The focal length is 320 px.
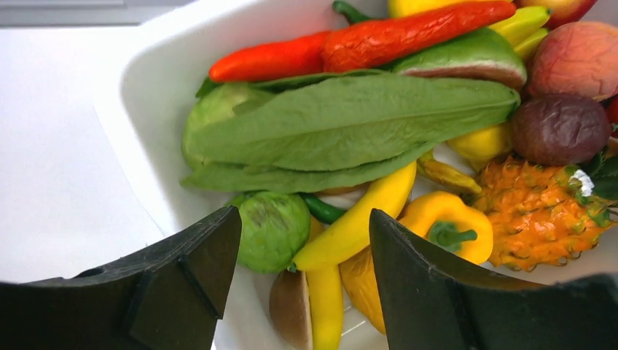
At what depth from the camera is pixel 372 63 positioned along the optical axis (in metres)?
0.24

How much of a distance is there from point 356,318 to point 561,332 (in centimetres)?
29.1

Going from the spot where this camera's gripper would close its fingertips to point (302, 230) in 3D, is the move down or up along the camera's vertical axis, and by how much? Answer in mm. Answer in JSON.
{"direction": "down", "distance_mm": 23}

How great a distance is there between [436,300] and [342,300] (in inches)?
9.31

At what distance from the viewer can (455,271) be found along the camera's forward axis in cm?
7.6

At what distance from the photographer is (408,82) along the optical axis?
233 millimetres

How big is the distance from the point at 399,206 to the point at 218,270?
169 millimetres

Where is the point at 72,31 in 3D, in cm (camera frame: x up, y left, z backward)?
(16.2, 26.5, -34.4)

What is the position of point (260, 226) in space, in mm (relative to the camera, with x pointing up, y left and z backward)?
(-34, 37, -224)

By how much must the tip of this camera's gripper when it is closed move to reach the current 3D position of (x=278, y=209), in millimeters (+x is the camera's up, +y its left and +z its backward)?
(-6, 20, -80)

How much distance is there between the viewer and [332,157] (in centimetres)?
23.1

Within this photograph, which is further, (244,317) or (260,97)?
(260,97)

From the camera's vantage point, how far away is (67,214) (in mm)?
313

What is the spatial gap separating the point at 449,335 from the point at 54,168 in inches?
15.40

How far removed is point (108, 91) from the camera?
0.617 feet

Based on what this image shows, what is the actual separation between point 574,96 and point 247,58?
0.799 feet

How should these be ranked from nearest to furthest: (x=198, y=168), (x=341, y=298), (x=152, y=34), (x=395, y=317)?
(x=395, y=317) → (x=152, y=34) → (x=198, y=168) → (x=341, y=298)

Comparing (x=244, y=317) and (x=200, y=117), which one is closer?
(x=244, y=317)

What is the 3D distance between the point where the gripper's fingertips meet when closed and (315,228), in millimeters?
141

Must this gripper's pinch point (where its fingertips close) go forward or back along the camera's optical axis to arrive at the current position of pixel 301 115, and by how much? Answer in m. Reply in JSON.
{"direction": "forward", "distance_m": 0.067}

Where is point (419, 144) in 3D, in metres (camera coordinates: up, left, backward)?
(0.028, -0.087, -0.258)

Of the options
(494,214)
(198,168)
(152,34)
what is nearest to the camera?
(152,34)

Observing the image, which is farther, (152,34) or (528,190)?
(528,190)

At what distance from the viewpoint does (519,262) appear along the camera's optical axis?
263mm

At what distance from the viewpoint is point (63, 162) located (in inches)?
12.63

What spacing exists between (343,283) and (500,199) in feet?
0.50

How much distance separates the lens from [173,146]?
0.24 m
